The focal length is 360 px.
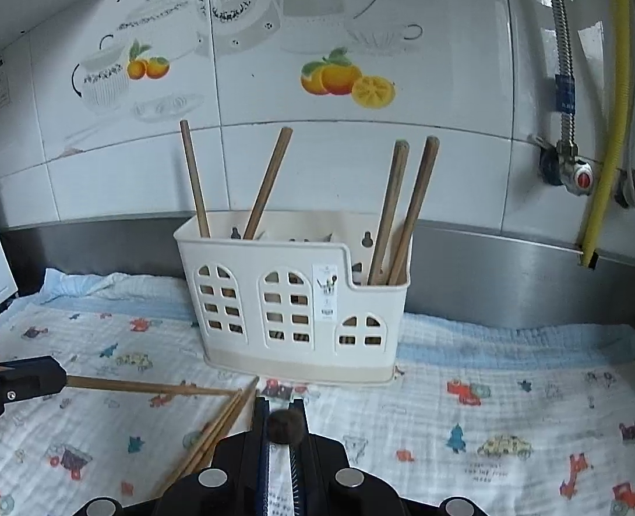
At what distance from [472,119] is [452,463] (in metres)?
0.330

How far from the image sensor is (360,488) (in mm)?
67

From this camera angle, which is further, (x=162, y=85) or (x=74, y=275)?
(x=74, y=275)

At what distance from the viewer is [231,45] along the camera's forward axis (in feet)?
1.153

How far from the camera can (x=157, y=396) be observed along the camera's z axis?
294 millimetres

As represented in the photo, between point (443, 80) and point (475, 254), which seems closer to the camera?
point (443, 80)

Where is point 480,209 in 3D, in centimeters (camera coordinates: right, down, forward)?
(18.6, -6.1, 38.0)

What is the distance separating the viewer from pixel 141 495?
19.8cm

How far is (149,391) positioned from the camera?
0.300 m

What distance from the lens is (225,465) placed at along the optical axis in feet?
0.250

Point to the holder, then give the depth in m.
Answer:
(293, 314), 0.290 m

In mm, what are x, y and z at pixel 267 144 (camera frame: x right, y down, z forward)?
(-54, -132, 397)

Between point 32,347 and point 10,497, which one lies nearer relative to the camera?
point 10,497

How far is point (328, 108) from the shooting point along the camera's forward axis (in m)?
0.369

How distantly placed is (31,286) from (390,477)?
68.7cm

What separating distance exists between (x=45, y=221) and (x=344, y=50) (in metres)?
0.550

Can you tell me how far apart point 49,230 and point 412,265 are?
55.8 cm

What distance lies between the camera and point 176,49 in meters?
0.359
